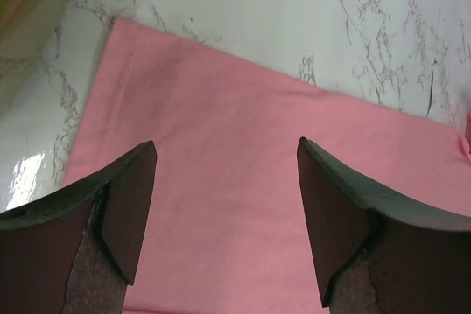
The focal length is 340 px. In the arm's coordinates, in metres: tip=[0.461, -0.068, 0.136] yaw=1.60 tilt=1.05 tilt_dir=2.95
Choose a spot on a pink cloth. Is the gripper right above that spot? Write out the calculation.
Pink cloth: pixel (227, 119)
Going straight down, the gripper lands at: (171, 151)
Offset right in the picture ≈ 0.045 m
Offset up in the picture ≈ 0.026 m
Picture right, in the arm's axes = (cos(yaw), sin(yaw)) = (cos(1.60), sin(1.60)) = (-0.029, 1.000)
Picture up, in the arm's axes = (-sin(yaw), cos(yaw)) = (-1.000, -0.029)
Move = offset right × picture right + offset up × picture up = 0.045 × (-0.029, 1.000) + 0.026 × (-1.000, -0.029) = (-0.027, 0.044) m
Target = tip + move = (0.461, -0.068) + (-0.027, 0.044) = (0.434, -0.024) m
Distance to move = √((-0.027)² + 0.044²) = 0.052 m
Lined up (within 0.02 m)? 0.052 ≥ 0.02, so no
